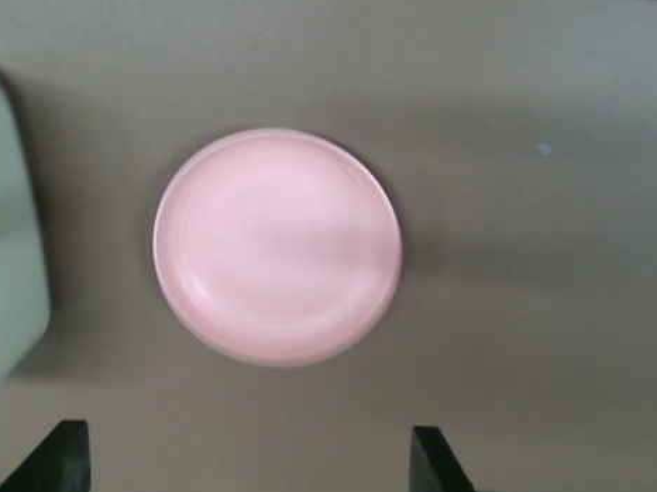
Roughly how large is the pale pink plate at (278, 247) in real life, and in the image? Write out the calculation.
Physical size ≈ 20.5 cm
Edges: (152, 247), (402, 247)
Apparent size = 402 − 152 = 250 px
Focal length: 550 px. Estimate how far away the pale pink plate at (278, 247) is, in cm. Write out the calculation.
Distance from the camera = focal length × physical size / apparent size = 550 × 20.5 / 250 = 45.1 cm
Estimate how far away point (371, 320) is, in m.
0.472
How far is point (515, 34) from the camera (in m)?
0.395
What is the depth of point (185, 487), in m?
0.558
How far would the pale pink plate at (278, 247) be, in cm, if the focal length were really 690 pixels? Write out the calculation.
Distance from the camera = focal length × physical size / apparent size = 690 × 20.5 / 250 = 56.6 cm
